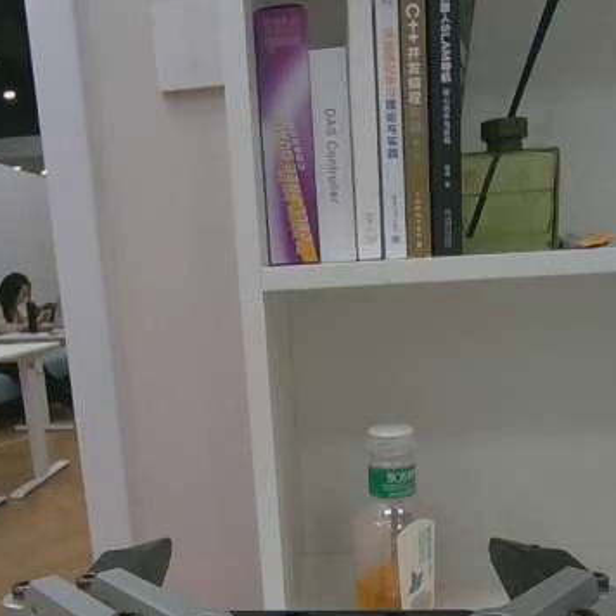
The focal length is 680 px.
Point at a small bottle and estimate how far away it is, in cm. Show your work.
Position in the image: (395, 580)
Edge pixels: (357, 517), (426, 517)
Size in the image = 426 - 357 = 69 px
True size ≈ 5.9 cm
Distance from the camera = focal length × true size / size in the image = 680 × 5.9 / 69 = 58.1 cm
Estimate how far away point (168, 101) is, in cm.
73.6
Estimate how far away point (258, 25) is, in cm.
54.1
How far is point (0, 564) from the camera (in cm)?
265.2
